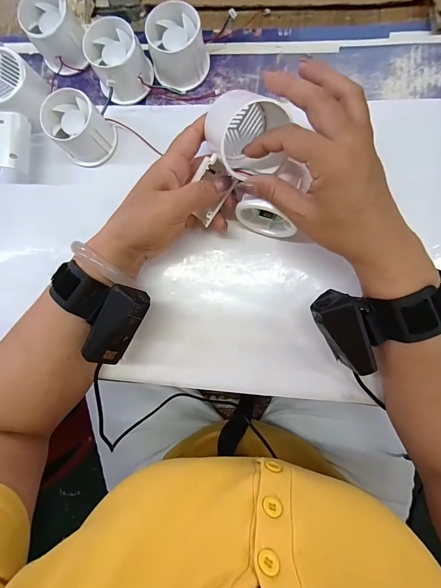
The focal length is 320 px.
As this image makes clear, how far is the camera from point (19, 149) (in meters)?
0.309

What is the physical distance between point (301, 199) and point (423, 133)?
171 mm

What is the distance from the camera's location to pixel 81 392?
31.0cm

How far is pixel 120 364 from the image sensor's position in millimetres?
313

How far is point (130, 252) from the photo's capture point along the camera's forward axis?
0.868 ft

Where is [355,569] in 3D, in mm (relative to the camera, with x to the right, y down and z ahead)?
(77, 156, 188)

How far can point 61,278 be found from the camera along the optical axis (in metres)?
0.268

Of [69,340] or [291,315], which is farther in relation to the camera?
[291,315]

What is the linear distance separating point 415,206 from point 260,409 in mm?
395

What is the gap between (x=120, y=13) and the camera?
34.4cm

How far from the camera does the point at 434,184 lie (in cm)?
30.2

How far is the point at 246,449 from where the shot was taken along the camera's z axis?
38.9cm

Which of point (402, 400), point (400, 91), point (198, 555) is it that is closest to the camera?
point (198, 555)

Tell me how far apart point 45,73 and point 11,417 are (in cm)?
36.1

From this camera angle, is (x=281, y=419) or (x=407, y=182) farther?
(x=281, y=419)

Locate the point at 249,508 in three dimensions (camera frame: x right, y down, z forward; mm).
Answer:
(19, 144, 220)

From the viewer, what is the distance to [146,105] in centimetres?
33.2

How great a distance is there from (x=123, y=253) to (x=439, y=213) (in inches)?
11.54

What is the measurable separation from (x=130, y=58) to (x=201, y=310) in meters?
0.251

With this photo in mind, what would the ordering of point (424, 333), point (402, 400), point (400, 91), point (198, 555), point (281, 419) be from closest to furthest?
point (198, 555)
point (424, 333)
point (402, 400)
point (400, 91)
point (281, 419)

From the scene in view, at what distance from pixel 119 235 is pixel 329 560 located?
25.9 centimetres

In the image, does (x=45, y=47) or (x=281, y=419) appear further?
(x=281, y=419)

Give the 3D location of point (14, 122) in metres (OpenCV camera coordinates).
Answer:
(-0.206, -0.171, 0.305)
